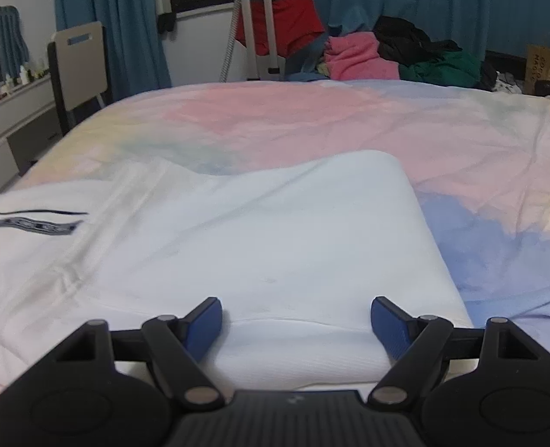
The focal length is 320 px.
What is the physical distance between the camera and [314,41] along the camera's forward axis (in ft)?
4.301

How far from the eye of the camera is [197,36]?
160.8cm

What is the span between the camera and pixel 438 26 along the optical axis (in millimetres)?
1238

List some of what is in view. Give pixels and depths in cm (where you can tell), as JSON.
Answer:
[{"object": "white ribbed garment", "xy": [214, 240]}, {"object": "pastel bed cover", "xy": [486, 166], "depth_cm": 33.2}]

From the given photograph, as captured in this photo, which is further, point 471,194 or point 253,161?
point 253,161

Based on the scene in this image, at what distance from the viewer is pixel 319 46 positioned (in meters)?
1.318

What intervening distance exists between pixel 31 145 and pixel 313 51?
1.695 meters

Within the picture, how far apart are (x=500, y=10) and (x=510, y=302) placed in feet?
5.584

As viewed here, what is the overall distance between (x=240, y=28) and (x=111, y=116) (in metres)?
0.885

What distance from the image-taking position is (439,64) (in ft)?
3.320

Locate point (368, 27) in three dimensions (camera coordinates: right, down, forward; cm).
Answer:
(43.8, -96.3, 130.9)

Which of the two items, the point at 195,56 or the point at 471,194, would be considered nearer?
the point at 471,194

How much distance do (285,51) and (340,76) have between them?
27.4 centimetres

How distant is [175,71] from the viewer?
1.756 m

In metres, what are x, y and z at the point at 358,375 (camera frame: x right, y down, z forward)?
(0.033, 0.060, 0.115)

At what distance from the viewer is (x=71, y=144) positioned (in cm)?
54.7

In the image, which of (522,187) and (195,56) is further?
(195,56)

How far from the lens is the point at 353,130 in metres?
0.432
